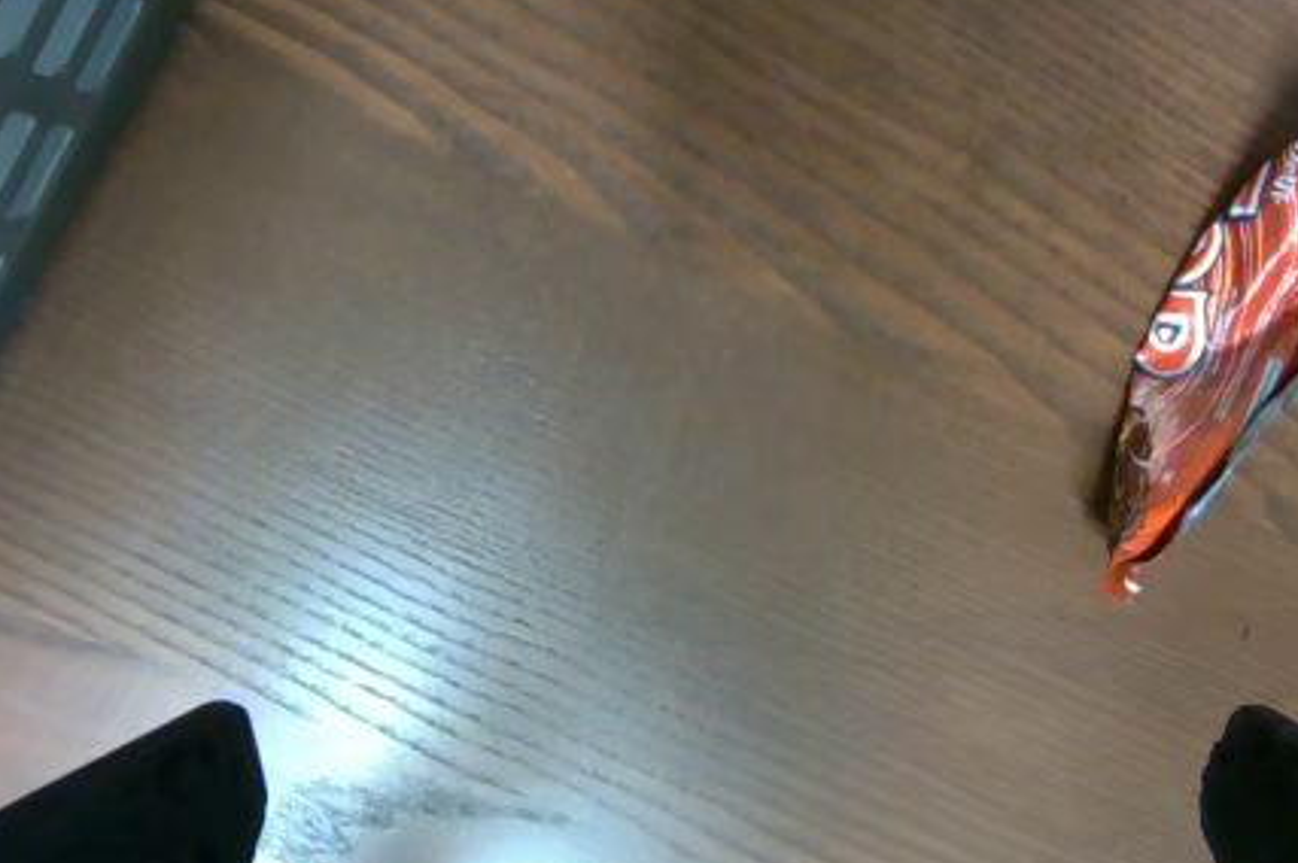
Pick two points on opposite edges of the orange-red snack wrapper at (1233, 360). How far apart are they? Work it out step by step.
True span ≈ 5.1 cm
Edge pixels: (1163, 301), (1286, 405)
Span in pixels = √((1286 − 1163)² + (405 − 301)²) = 161 px
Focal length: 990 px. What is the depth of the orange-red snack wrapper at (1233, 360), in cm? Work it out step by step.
Depth = focal length × true span ÷ span in pixels = 990 × 5.1 ÷ 161 = 31.4 cm
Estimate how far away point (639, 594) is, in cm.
32.2
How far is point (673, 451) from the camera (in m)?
0.319
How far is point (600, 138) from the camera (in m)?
0.308
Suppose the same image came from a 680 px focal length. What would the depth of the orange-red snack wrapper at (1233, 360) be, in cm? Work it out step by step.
Depth = focal length × true span ÷ span in pixels = 680 × 5.1 ÷ 161 = 21.5 cm
